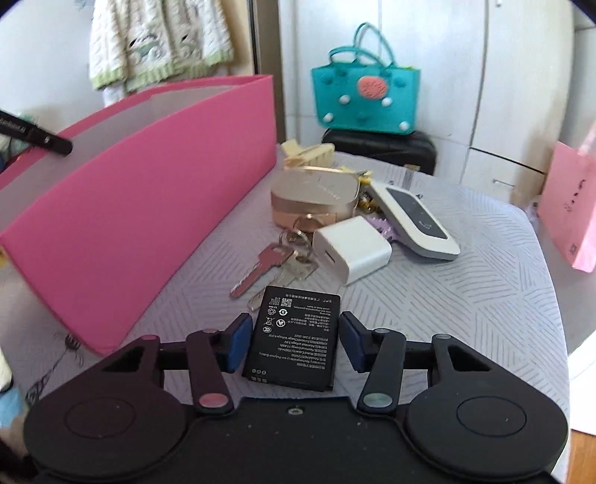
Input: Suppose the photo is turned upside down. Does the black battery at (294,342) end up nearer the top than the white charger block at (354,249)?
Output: yes
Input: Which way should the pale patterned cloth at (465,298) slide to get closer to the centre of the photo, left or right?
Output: left
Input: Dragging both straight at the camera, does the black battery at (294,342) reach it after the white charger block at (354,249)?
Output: no
